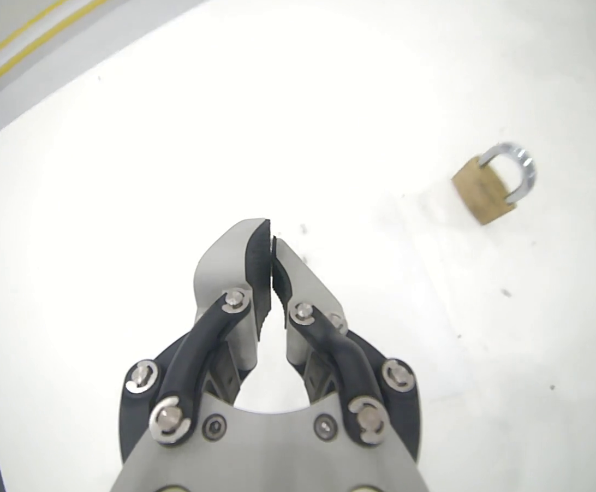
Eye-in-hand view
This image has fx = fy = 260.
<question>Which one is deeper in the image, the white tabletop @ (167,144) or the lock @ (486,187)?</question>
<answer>white tabletop</answer>
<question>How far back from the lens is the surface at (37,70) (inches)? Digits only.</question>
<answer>47.0</answer>
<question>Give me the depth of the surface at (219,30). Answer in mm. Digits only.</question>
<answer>289</answer>
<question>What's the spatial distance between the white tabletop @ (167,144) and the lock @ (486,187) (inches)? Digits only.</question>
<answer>11.2</answer>
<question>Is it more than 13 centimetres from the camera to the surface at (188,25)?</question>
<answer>yes</answer>
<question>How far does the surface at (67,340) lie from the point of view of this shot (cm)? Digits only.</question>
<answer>22.1</answer>
